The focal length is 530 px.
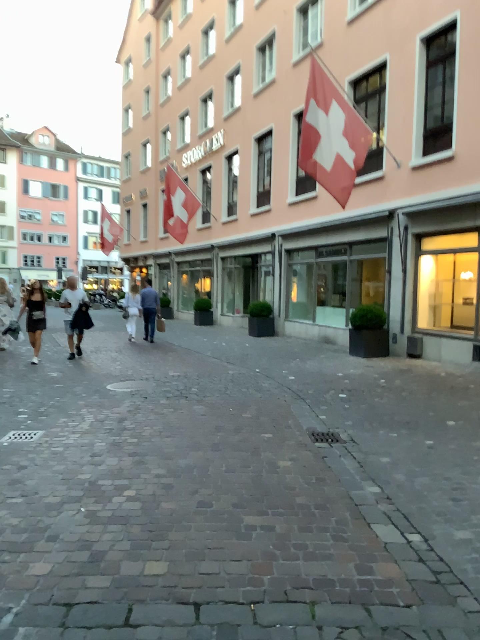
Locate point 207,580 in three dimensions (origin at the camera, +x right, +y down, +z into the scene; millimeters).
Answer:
(-144, 1222, 2426)

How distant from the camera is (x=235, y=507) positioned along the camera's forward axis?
3.22 metres

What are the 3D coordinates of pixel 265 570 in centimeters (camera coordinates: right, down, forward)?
(12, 122, 252)

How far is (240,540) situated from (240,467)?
116cm

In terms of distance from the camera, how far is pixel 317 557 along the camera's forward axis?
2656 millimetres

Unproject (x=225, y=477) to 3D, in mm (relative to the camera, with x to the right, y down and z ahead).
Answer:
(-99, 1161, 3740)

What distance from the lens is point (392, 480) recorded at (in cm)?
377

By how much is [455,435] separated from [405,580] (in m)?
2.62

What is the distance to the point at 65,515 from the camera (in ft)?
10.1

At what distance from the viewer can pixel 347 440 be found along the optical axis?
473cm

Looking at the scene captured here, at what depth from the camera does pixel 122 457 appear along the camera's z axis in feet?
13.6

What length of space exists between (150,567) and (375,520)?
137 cm

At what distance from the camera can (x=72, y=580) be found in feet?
7.92

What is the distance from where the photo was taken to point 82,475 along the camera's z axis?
3.75 meters

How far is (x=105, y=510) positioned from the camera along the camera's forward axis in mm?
3160
